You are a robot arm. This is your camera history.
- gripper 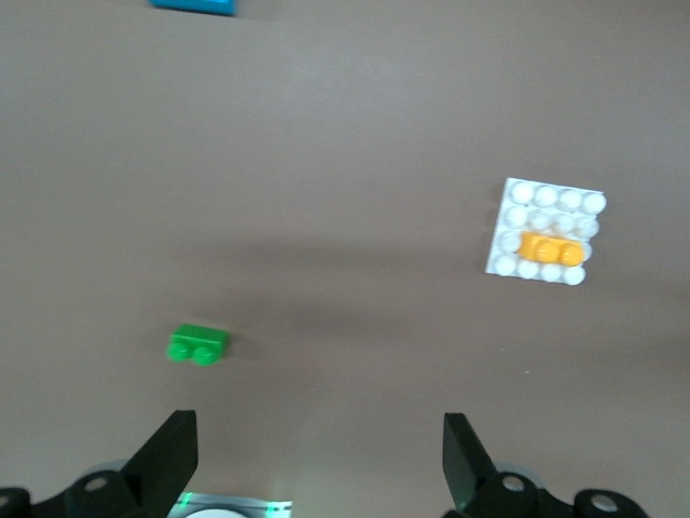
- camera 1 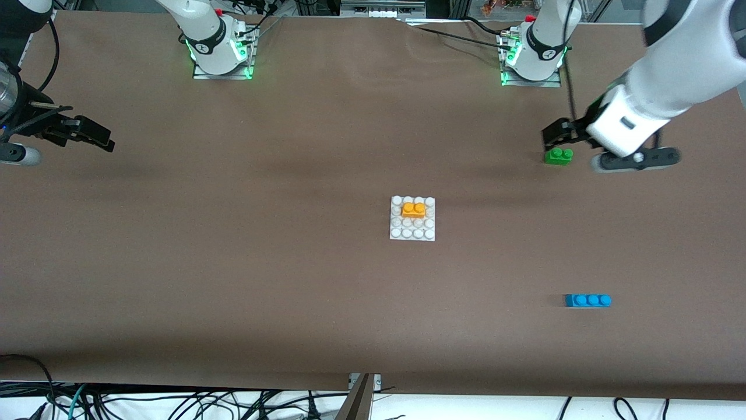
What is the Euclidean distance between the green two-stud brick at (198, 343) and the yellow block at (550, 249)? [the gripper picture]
18.4 inches
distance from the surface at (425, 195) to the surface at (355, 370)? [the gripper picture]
10.4 inches
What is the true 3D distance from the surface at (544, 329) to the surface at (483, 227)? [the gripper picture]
7.1 inches
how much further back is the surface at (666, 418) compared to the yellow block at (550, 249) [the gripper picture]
4.1 inches
